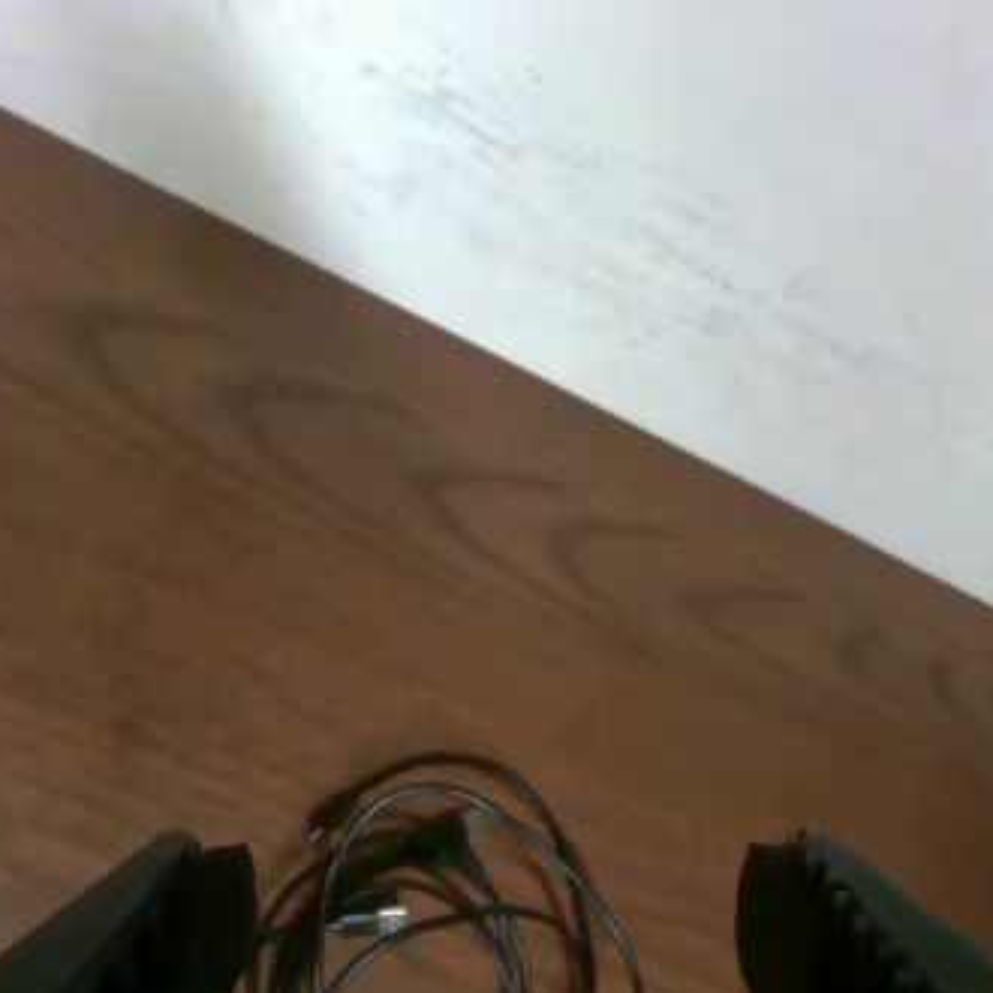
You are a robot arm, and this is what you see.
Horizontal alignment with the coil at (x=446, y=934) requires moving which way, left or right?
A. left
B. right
A

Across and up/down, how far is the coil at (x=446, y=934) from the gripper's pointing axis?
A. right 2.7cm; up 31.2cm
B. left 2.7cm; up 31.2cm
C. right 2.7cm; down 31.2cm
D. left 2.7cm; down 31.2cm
D

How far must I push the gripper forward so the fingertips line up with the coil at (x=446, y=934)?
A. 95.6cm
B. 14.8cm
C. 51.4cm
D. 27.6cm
D

